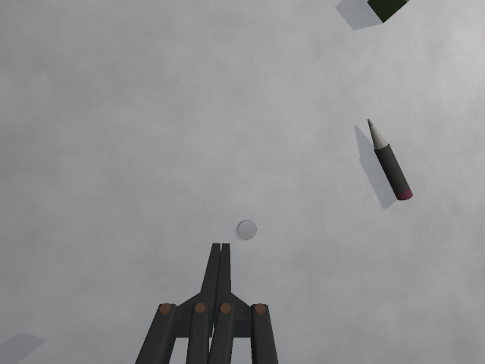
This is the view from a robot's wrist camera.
<question>Checking: how far is the marker at pixel [389, 165] from my camera right now?</question>
<answer>244 mm.</answer>
<question>i need the depth for the coin at pixel [247, 229]</question>
<answer>222 mm.</answer>
<question>Tell me how far into the scene the point at [312, 32] sits, measured from the camera.</question>
<answer>243 mm.</answer>
